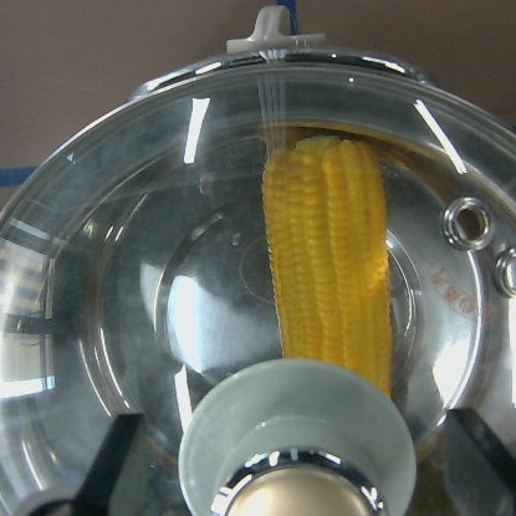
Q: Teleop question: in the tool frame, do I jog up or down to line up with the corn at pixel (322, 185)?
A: Up
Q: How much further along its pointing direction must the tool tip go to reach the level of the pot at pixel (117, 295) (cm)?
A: 11.2cm
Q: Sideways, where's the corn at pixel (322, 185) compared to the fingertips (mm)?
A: Right by 16mm
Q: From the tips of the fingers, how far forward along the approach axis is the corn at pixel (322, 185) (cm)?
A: 7.0cm
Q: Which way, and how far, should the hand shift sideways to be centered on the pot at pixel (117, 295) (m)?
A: Left by 0.074m
